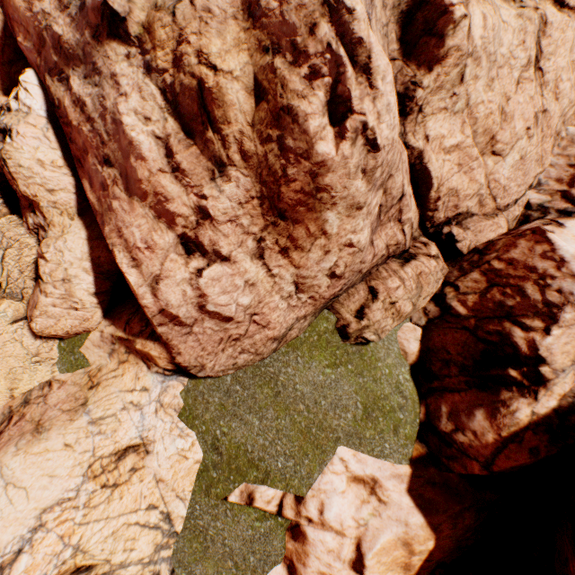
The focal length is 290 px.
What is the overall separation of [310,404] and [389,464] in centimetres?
206

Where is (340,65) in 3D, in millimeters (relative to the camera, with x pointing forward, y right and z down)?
(3762, 688, -2909)

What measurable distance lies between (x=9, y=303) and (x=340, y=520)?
8549 mm

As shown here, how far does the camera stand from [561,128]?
7312mm

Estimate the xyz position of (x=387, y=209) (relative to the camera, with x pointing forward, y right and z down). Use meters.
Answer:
(5.73, 2.00, -1.55)

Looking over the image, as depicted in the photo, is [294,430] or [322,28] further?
[294,430]

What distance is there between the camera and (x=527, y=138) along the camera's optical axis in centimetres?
669

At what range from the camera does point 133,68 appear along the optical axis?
186 inches

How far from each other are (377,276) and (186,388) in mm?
5036

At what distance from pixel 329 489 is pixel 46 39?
33.8 feet

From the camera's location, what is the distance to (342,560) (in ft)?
18.7

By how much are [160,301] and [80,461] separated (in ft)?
10.8

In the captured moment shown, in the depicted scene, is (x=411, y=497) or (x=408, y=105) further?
(x=411, y=497)

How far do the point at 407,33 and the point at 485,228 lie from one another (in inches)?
177

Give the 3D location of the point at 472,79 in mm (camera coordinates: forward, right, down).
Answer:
(5551, 3565, -4016)

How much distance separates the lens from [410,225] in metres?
6.26

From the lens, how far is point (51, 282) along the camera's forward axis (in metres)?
6.13

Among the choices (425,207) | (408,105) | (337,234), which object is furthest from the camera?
(425,207)

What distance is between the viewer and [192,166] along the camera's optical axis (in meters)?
4.66

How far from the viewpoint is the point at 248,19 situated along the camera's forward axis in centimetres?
419

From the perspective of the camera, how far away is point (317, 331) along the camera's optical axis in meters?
6.43

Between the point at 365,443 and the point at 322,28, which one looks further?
the point at 365,443

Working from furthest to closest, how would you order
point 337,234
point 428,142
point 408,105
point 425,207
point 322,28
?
point 425,207 > point 428,142 > point 408,105 > point 337,234 > point 322,28
